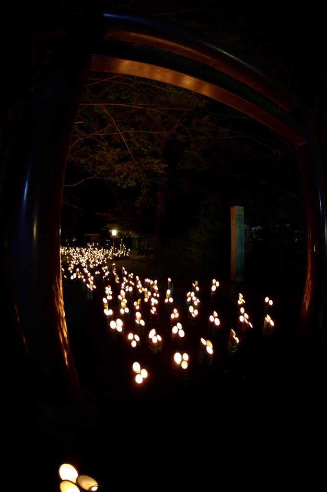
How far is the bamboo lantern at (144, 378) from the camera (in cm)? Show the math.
Opposite edges: (142, 368), (144, 384)
Physical span ≈ 21.2 cm
Span in the image = √((144 − 142)² + (384 − 368)²) = 16 px
Focal length ≈ 230 px
Depth = focal length × physical span ÷ span in the image = 230 × 21.2 ÷ 16 = 304.8 cm
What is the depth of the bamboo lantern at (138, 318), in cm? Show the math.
Opposite edges: (138, 311), (138, 325)
Physical span ≈ 28.9 cm
Span in the image = 325 − 311 = 14 px
Depth = focal length × physical span ÷ span in the image = 230 × 28.9 ÷ 14 = 474.8 cm
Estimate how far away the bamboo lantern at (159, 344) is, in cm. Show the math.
Opposite edges: (158, 334), (160, 351)
Physical span ≈ 29.9 cm
Span in the image = √((160 − 158)² + (351 − 334)²) = 17 px
Depth = focal length × physical span ÷ span in the image = 230 × 29.9 ÷ 17 = 404.5 cm
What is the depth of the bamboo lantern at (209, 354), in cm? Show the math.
Opposite edges: (209, 345), (208, 365)
Physical span ≈ 30.8 cm
Span in the image = √((209 − 208)² + (365 − 345)²) = 20 px
Depth = focal length × physical span ÷ span in the image = 230 × 30.8 ÷ 20 = 354.2 cm
